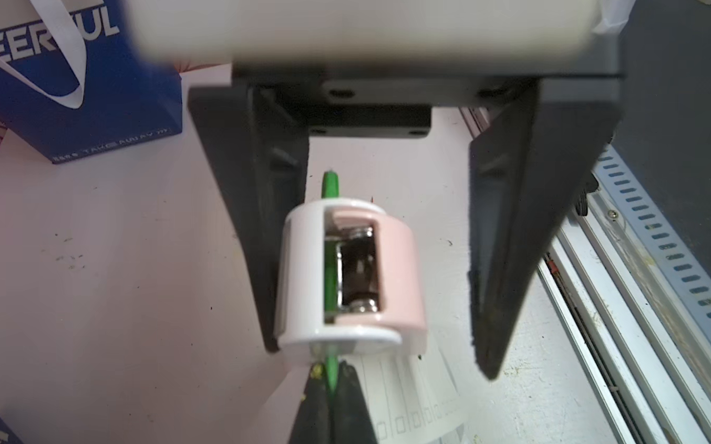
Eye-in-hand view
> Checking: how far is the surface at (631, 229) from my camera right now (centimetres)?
approx. 41.0 centimeters
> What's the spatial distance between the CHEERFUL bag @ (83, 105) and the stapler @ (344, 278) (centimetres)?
approx. 48.9 centimeters
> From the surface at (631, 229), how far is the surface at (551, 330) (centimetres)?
approx. 14.9 centimeters
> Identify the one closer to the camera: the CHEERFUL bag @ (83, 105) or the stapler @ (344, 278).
the stapler
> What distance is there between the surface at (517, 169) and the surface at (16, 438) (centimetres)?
approx. 44.3 centimeters
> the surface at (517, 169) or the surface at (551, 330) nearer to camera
the surface at (517, 169)
